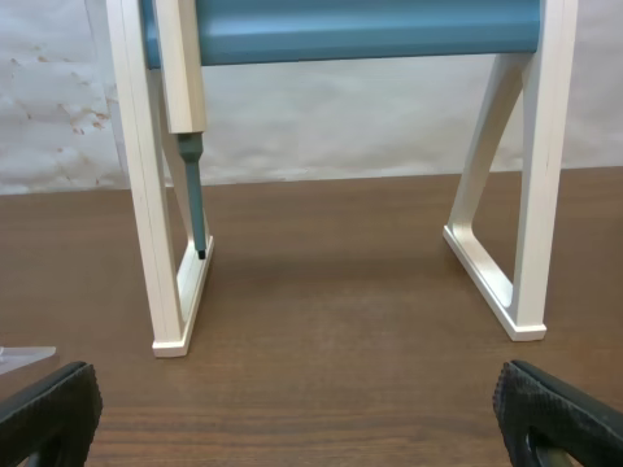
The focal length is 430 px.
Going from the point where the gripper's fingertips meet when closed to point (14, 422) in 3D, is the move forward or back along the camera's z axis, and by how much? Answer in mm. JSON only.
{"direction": "back", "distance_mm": 29}

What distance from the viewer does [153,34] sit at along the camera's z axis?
0.269 m

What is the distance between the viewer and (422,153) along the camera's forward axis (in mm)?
622

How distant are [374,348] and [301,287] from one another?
99 millimetres

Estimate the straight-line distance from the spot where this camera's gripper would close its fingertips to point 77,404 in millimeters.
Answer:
48

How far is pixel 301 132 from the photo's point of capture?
598mm

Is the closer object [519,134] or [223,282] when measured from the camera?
[223,282]

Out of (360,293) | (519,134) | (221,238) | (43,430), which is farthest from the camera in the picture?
(519,134)

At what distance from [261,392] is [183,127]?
189 mm

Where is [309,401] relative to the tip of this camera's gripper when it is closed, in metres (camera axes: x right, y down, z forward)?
(0.002, 0.086, 0.195)

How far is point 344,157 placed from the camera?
0.617 m

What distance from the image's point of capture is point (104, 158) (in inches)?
23.42

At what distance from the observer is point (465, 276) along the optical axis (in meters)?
0.417

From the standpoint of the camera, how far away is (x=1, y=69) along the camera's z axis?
53.5 centimetres

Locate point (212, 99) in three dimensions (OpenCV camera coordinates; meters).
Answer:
(-0.134, -0.182, 0.571)

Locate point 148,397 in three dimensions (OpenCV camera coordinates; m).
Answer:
(-0.116, 0.117, 0.298)

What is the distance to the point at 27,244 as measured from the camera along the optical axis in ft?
1.590

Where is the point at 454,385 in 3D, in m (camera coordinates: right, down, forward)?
(0.102, 0.109, 0.305)

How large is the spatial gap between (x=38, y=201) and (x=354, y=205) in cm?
44.2

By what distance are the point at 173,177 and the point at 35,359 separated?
0.615 feet

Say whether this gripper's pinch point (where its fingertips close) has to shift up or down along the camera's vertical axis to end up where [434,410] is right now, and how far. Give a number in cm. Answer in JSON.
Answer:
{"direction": "down", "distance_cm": 8.8}

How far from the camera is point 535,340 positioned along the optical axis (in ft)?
1.119

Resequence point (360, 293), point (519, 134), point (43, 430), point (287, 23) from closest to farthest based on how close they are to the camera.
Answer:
1. point (43, 430)
2. point (287, 23)
3. point (360, 293)
4. point (519, 134)

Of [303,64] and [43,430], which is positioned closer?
[43,430]

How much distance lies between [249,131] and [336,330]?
34.4 cm

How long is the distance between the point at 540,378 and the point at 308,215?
0.451 meters

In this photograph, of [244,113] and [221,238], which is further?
[244,113]
